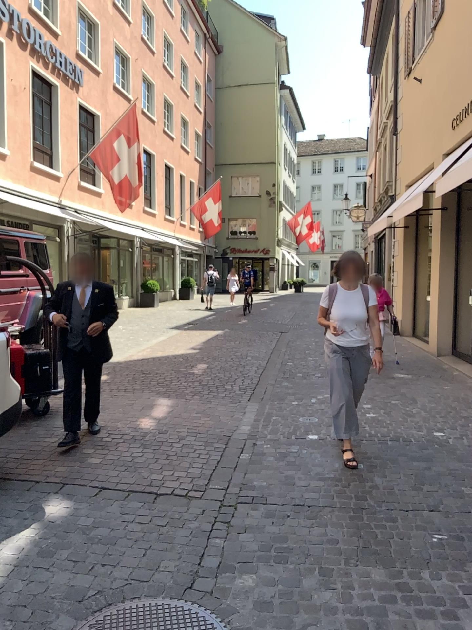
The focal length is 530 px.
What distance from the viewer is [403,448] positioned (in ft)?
14.8

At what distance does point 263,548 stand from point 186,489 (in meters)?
0.91

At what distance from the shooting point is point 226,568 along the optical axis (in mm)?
2760

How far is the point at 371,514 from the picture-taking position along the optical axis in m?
3.33

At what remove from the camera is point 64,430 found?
460 cm

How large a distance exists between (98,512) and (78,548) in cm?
43

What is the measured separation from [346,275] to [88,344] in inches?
91.2

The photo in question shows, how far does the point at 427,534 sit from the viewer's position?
10.1 feet

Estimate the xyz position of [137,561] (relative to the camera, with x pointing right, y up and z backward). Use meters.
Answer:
(-0.53, -1.32, -2.80)

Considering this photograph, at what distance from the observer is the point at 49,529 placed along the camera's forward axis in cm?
310

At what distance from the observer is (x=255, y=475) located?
3996mm

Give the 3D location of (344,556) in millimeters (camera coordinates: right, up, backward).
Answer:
(581, -1317, -2854)

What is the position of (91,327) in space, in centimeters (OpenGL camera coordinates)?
(-128, -12, -462)

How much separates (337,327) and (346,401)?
641 mm

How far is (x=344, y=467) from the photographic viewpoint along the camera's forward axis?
4.11 meters

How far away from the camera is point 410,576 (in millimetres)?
2658
